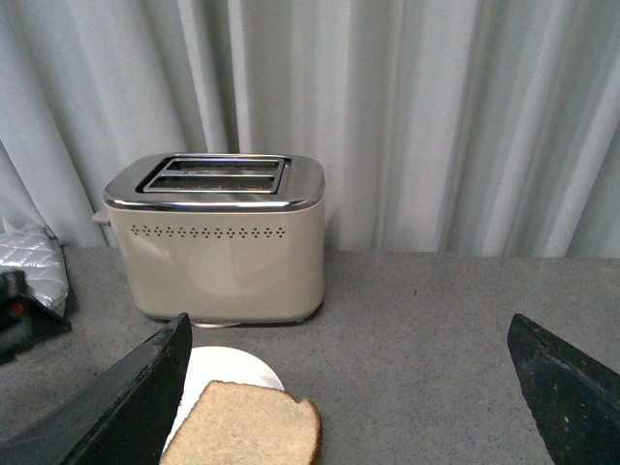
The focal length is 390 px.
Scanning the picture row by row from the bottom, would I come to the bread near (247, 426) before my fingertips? yes
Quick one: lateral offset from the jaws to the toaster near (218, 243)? left by 11.0 cm
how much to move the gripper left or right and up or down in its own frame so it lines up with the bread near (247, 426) left by 6.7 cm, down by 26.1 cm
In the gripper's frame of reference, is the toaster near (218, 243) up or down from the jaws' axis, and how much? down by 14.9 cm
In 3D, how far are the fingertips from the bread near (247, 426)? 30.5 cm
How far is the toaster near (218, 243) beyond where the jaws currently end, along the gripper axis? 28.7 cm
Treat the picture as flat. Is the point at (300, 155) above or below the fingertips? above
